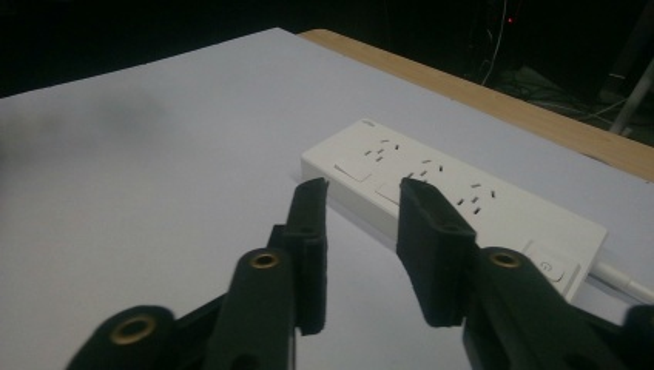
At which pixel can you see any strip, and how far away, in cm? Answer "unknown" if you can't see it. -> x=463, y=201, 24.2 cm
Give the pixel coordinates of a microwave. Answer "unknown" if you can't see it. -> unknown
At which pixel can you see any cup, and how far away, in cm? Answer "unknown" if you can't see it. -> unknown
